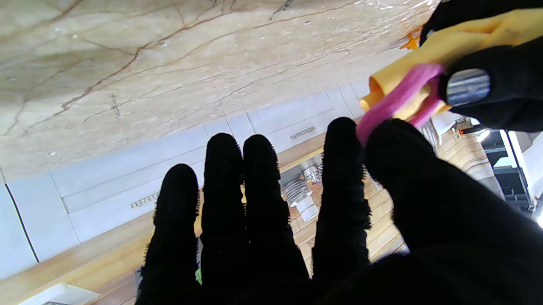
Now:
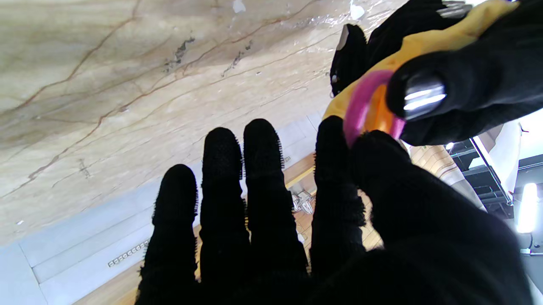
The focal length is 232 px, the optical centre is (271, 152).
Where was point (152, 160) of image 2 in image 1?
[181, 110]
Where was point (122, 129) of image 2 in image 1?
[157, 68]
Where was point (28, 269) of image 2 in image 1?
[58, 199]
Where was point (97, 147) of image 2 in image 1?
[130, 84]
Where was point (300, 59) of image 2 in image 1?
[355, 13]
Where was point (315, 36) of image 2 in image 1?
out of view
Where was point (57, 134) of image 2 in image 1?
[93, 62]
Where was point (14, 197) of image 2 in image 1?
[47, 126]
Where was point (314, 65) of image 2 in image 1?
[366, 24]
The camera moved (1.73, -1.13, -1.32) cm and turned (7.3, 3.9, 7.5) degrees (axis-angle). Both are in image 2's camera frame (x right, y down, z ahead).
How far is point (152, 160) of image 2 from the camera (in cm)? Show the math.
Same point in image 1: (181, 110)
Lens distortion: small
Corrected for the turn = (181, 110) rotated by (-7.3, -3.9, -7.5) degrees = (161, 152)
Parallax in x = 161 - 152 = 9 px, too small to triangulate
Estimated depth ≈ 31.3 cm
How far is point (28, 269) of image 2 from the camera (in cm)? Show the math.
Same point in image 1: (58, 199)
Lens distortion: too large to triangulate
Estimated depth ≈ 32.2 cm
